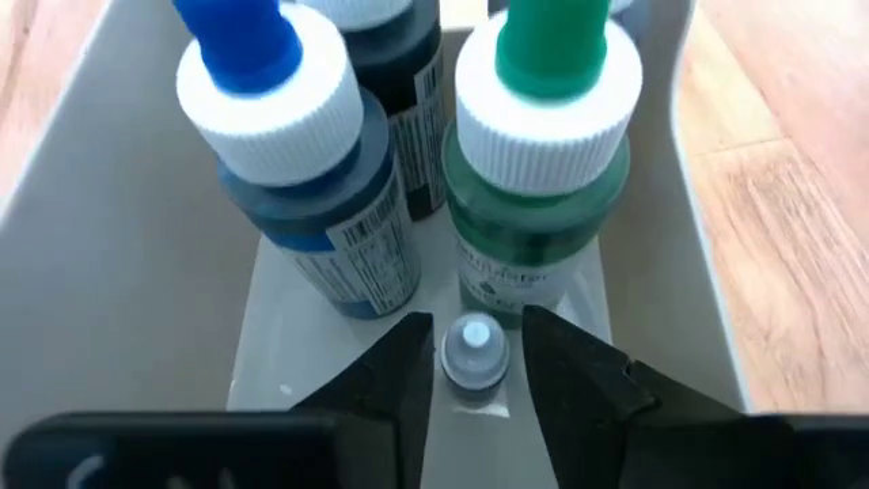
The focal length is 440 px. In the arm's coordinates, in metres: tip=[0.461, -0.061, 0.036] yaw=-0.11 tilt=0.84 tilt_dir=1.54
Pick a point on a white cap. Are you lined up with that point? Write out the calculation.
White cap: at (281, 133)
Spot straight below the gripper: (479, 324)
Offset right in the image ≈ -0.028 m
Offset up in the image ≈ 0.011 m
Image right, in the arm's axes = (cos(yaw), sin(yaw)) = (cos(-0.11), sin(-0.11)) = (0.994, -0.110)
Image up, in the arm's axes = (-sin(yaw), cos(yaw)) = (0.110, 0.994)
Move = offset right × image right + offset up × image up = -0.028 × (0.994, -0.110) + 0.011 × (0.110, 0.994) = (-0.027, 0.014) m
New position = tip + move = (0.461, -0.061) + (-0.027, 0.014) = (0.434, -0.047) m
Length of the move = √((-0.027)² + 0.014²) = 0.030 m
Lined up (within 0.02 m)? 0.030 ≥ 0.02, so no
